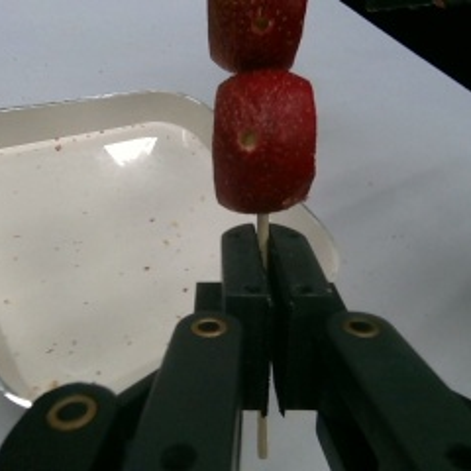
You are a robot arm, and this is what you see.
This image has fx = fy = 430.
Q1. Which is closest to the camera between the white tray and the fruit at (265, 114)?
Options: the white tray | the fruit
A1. the fruit

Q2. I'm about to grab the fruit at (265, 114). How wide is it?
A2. 2.0 centimeters.

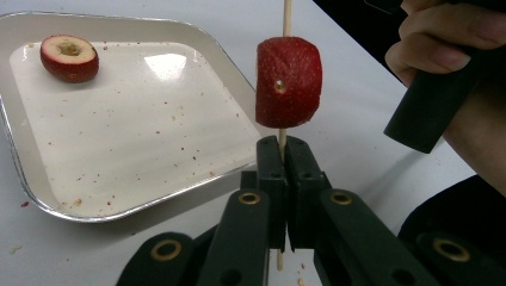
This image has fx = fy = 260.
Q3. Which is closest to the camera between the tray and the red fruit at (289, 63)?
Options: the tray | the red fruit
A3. the red fruit

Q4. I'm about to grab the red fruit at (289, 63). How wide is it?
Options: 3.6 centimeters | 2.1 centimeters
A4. 2.1 centimeters

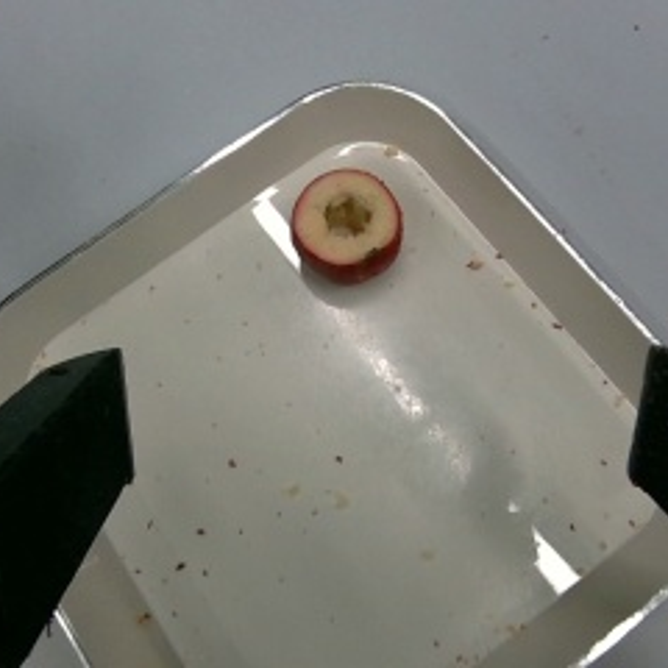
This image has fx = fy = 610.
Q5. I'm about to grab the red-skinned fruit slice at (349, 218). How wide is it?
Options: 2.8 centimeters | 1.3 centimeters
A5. 2.8 centimeters

